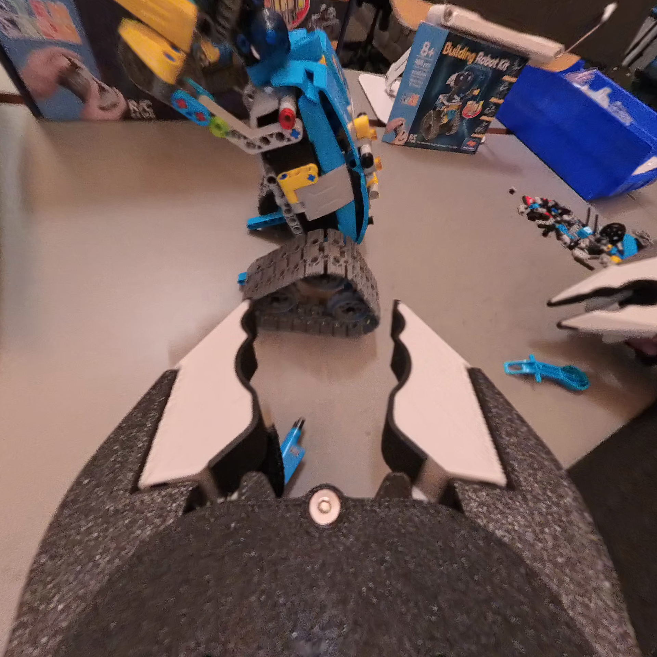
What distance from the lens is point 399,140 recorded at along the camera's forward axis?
42.3 cm

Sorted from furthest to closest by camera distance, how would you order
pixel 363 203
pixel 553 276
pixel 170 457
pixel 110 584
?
pixel 553 276 → pixel 363 203 → pixel 170 457 → pixel 110 584

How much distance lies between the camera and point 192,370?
0.291 feet

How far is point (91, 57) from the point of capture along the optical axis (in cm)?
24.7

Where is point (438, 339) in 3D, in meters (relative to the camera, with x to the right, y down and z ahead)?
(0.042, 0.004, 0.104)

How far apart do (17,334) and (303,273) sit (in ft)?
0.638

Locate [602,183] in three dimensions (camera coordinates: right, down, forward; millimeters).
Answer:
(477, -253, 480)

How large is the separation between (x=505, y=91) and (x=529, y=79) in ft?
0.597

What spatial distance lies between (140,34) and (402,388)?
0.169m

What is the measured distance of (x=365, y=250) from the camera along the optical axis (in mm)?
305

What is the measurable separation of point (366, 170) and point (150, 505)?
0.610 ft

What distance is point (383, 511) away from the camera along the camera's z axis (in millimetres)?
51

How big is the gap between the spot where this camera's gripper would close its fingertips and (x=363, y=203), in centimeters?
7.7

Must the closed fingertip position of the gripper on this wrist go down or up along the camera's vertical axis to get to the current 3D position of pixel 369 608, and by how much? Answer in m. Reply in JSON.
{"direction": "down", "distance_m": 0.055}

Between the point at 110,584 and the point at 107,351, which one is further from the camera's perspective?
the point at 107,351

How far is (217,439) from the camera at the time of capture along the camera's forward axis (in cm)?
6.8

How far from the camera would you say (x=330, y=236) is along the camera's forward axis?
7.19 inches

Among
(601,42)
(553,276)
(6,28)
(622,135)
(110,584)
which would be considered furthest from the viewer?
(622,135)

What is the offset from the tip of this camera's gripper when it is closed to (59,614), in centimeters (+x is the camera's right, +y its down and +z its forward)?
(-4.1, 5.8, -11.0)

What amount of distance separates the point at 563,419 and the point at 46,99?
22.69 inches

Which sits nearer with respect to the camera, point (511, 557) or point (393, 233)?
point (511, 557)

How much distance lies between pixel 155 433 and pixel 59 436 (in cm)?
15.7

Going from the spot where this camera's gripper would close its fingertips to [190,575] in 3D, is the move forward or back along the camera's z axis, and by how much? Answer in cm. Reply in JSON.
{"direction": "back", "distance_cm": 10.9}

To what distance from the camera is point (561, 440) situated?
0.256m

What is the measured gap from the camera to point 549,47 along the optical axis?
1.219ft

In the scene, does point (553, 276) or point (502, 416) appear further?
point (553, 276)

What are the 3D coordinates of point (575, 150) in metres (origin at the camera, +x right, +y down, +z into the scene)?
(0.443, -0.321, 0.495)
